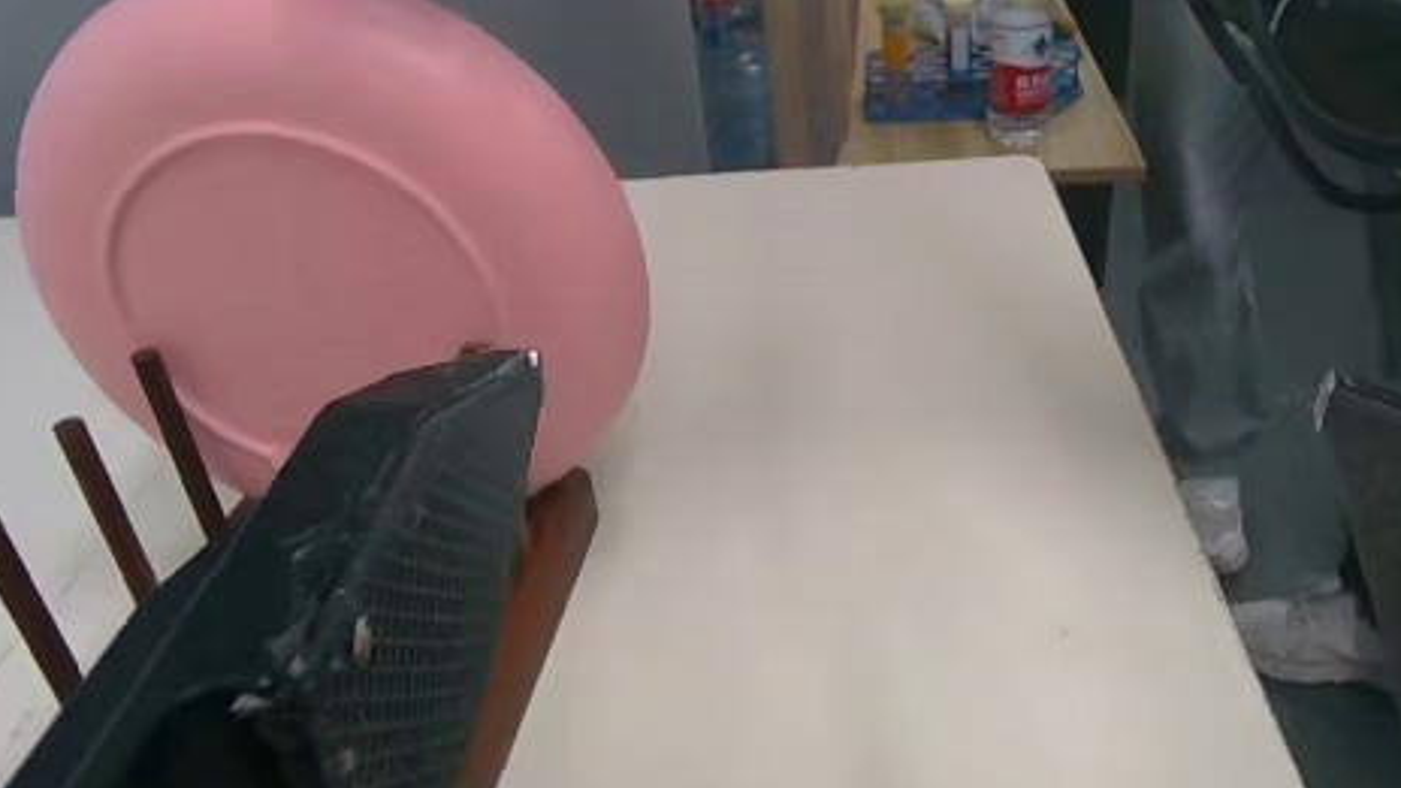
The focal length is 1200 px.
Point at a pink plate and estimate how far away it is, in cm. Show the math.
Position in the image: (297, 182)
Edges: (22, 231), (632, 218)
Size in the image = √((632 − 22)² + (231 − 218)²) = 610 px
Physical size ≈ 16.2 cm
Depth = focal length × physical size / size in the image = 1200 × 16.2 / 610 = 31.9 cm
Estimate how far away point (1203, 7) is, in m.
0.337
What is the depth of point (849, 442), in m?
0.445
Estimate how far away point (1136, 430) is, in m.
0.441
